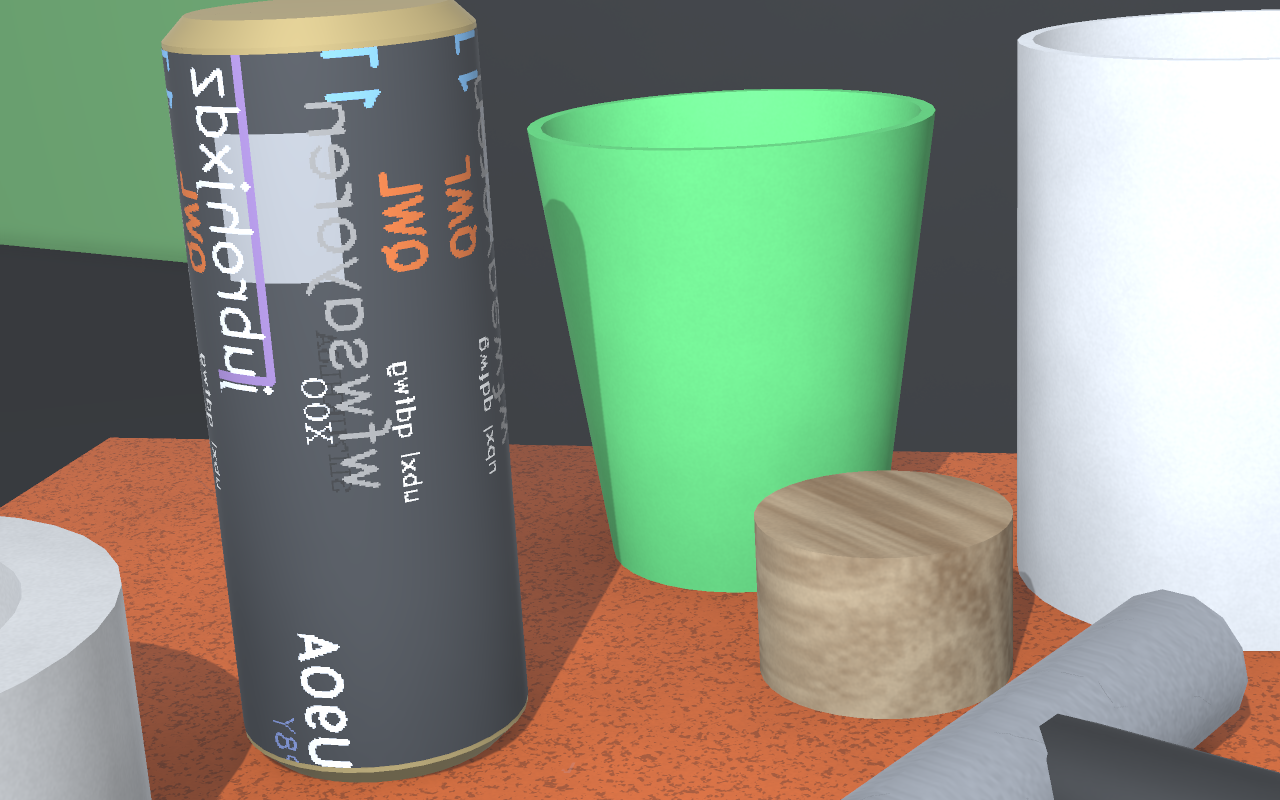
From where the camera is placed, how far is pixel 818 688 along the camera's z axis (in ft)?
1.18

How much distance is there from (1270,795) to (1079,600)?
0.409 ft

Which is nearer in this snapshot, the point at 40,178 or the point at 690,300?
the point at 690,300

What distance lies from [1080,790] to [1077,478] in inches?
4.50

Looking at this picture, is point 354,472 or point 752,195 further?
point 752,195

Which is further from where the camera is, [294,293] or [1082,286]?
[1082,286]

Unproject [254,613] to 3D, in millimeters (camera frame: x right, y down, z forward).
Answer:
(-67, 37, 338)

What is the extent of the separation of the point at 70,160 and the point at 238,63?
3.97 m

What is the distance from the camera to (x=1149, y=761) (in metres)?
0.28

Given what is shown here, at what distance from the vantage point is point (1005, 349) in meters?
0.80

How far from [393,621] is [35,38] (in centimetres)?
398.3

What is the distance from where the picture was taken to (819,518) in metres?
0.37

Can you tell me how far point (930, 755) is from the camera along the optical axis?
285 millimetres

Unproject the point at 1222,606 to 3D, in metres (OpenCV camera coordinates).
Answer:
(0.113, 0.040, 0.376)

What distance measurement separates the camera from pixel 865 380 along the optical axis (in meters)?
0.41

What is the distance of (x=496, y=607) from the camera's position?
1.131 feet

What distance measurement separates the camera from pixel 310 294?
31.5cm
